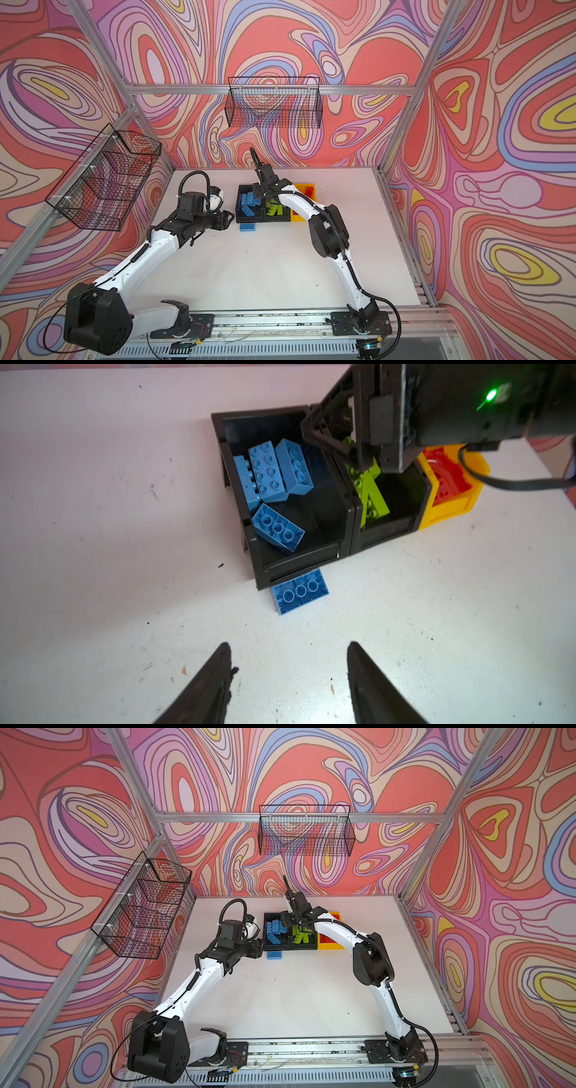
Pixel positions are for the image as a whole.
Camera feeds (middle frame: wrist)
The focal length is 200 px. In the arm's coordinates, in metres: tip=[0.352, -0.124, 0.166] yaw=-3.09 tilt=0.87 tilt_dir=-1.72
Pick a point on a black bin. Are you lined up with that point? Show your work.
Black bin: at (299, 562)
Spot straight below the gripper: (257, 639)
Offset right in the picture ≈ 0.039 m
Offset up in the picture ≈ 0.075 m
Picture right, in the arm's axes = (cos(yaw), sin(yaw)) = (cos(-3.09), sin(-3.09)) = (-0.999, -0.052)
Picture up, in the arm's axes = (-sin(yaw), cos(yaw)) = (0.052, -0.999)
Move = offset right · picture right + offset up · picture up = 0.039 · (-0.999, -0.052) + 0.075 · (0.052, -0.999) = (-0.035, -0.077) m
Goal = tip + move = (0.352, -0.124) + (-0.035, -0.077) = (0.317, -0.201) m
Distance to move = √((-0.035)² + (-0.077)²) = 0.085 m
Lined up (within 0.02 m)? 0.085 ≥ 0.02, so no
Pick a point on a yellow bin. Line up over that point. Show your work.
Yellow bin: at (446, 514)
Spot straight below the gripper: (257, 639)
Offset right in the picture ≈ 0.266 m
Offset up in the picture ≈ 0.157 m
Picture right, in the arm's axes = (cos(yaw), sin(yaw)) = (cos(-3.09), sin(-3.09)) = (-0.999, -0.052)
Picture up, in the arm's axes = (-sin(yaw), cos(yaw)) = (0.052, -0.999)
Move = offset right · picture right + offset up · picture up = 0.266 · (-0.999, -0.052) + 0.157 · (0.052, -0.999) = (-0.258, -0.171) m
Goal = tip + move = (0.352, -0.124) + (-0.258, -0.171) = (0.094, -0.295) m
Distance to move = √((-0.258)² + (-0.171)²) = 0.310 m
Lined up already (within 0.02 m)? 0.310 ≥ 0.02, so no
